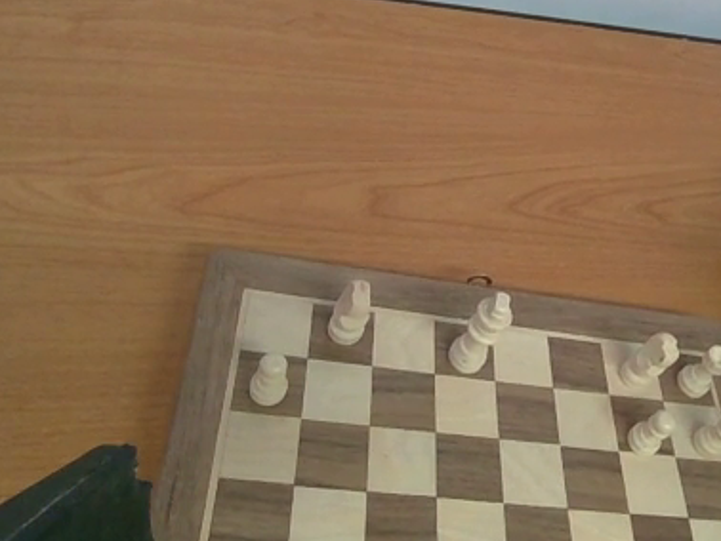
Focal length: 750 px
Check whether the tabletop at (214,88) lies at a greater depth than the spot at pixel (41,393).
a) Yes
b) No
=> a
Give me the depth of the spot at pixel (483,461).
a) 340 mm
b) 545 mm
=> a
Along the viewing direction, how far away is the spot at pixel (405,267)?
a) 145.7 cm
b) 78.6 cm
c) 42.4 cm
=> c
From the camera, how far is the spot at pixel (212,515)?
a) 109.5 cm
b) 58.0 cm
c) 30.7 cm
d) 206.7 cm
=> c
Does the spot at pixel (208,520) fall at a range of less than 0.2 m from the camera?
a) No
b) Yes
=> a
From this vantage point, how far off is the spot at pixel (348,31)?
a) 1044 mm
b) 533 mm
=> b
